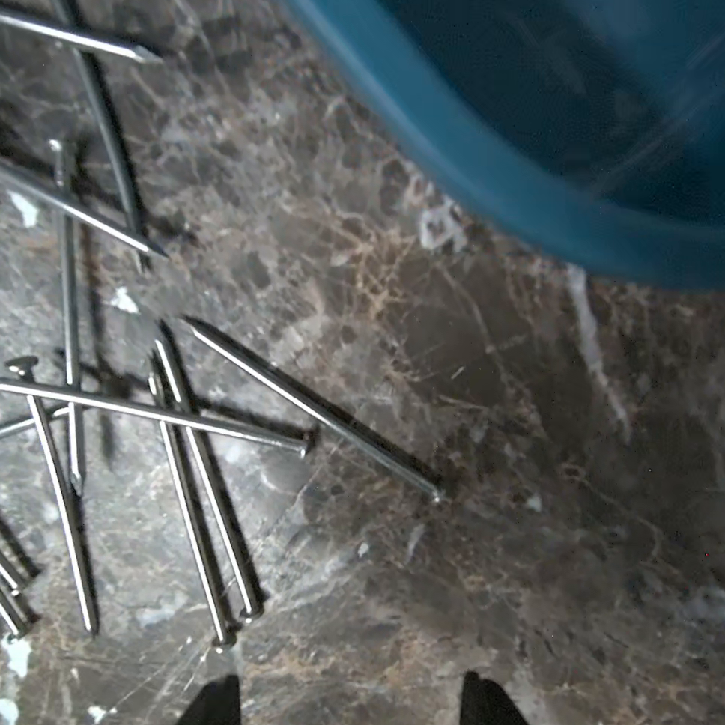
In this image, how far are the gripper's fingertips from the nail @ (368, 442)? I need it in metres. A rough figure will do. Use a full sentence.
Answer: The distance from the fingertips to the nail @ (368, 442) is 0.05 m.
